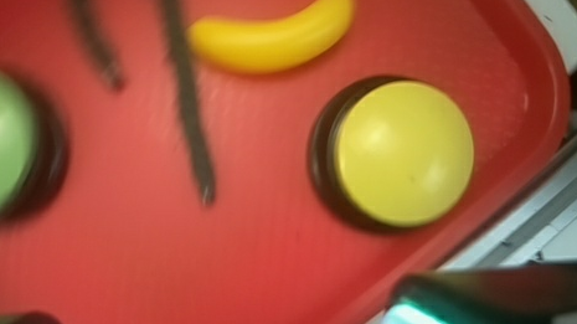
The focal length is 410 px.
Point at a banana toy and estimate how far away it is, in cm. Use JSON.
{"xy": [274, 31], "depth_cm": 21.8}
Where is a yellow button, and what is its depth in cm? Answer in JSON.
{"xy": [401, 152], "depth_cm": 20.3}
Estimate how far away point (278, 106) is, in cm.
23.8
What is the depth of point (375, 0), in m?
0.238
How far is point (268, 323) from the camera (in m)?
0.237
